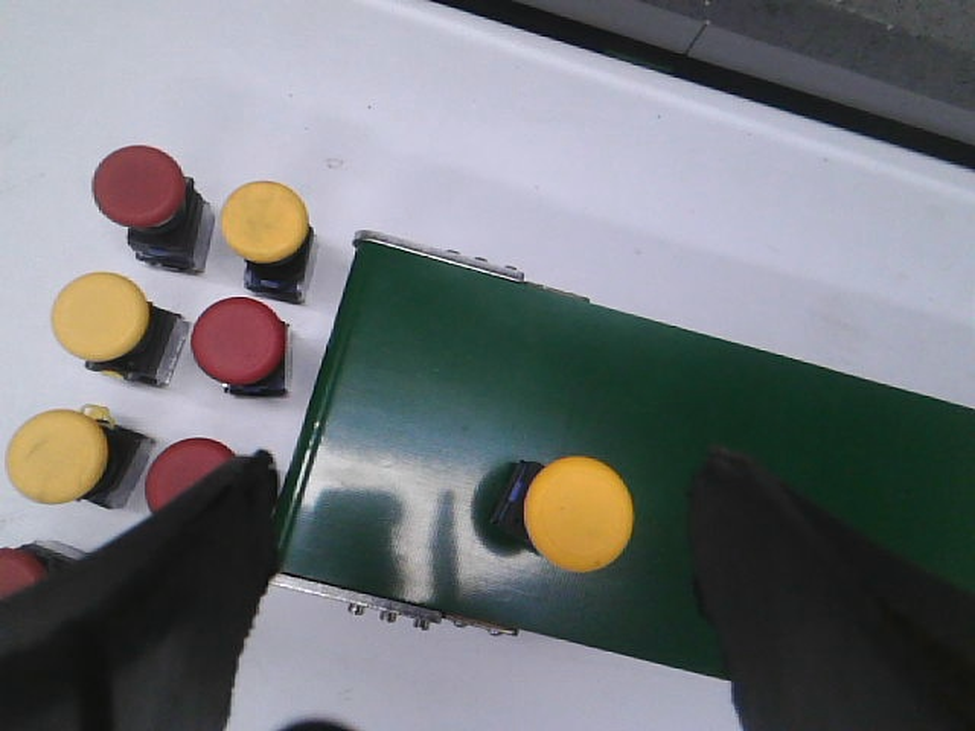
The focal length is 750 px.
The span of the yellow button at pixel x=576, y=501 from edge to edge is 3.7 centimeters.
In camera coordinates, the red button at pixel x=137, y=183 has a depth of 32.6 centimeters.
